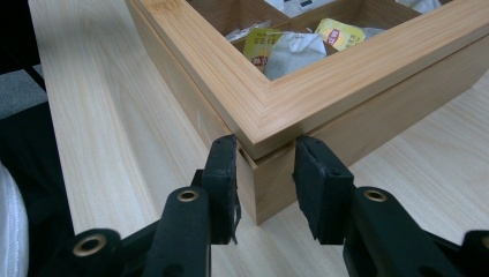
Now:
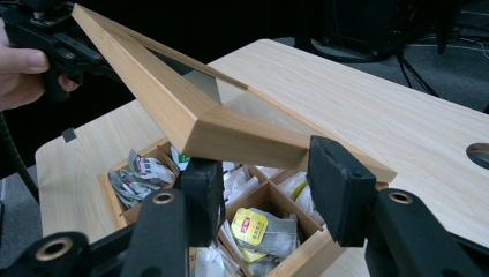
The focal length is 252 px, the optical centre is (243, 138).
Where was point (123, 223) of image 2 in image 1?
[161, 20]
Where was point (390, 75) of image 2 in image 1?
hidden
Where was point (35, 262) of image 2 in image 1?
on the gripper
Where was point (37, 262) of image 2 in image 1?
on the gripper
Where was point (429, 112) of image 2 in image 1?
out of view
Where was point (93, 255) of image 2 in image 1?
on the gripper
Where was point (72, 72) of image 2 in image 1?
out of view
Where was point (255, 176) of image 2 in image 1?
out of view
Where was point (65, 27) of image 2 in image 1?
out of view
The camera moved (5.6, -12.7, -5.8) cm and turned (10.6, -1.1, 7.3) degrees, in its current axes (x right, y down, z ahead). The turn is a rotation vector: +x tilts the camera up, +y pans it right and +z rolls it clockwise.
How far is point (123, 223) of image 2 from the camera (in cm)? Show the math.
In image 1: (161, 20)
Lens distortion: small
Corrected for the turn = (161, 20) rotated by (-10.6, 1.1, -7.3) degrees = (161, 83)
Shift in y = 83 − 223 = -140 px
Pixels from centre = 83 − 138 = -55 px
Depth = (focal length × move down − pixels from centre × move ahead) / shift = (252 × (-12.7) − (-55) × (-5.8)) / (-140) = (-3200.4 − 319) / (-140) = -3519.4 / (-140) = 25.1 cm
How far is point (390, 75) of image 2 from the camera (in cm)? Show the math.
In image 1: hidden, so can't triangulate
Depth ≈ 153.0 cm
